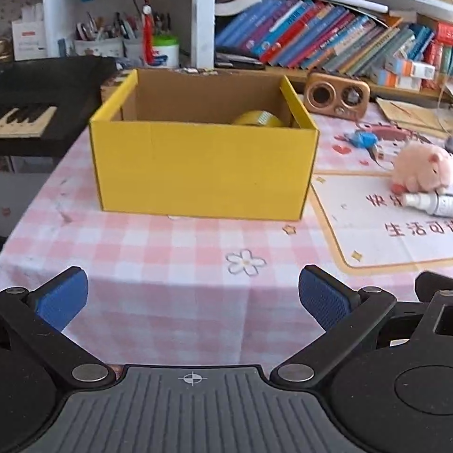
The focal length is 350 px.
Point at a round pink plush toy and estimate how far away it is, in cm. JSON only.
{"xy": [424, 167], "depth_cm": 39.9}
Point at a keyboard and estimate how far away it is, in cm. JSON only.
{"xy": [35, 107], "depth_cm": 66.4}
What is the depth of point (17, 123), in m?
0.607
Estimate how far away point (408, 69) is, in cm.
76.8
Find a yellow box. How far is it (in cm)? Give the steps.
Pixel: (168, 150)
Opposite edges: (90, 138), (315, 148)
Size in pixels = √((315 - 90)² + (148 - 138)²) = 225 px
Actual size ≈ 23.5 cm
Distance = focal length · actual size / size in pixels = 350 · 23.5 / 225 = 36.6 cm
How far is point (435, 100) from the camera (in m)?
0.787
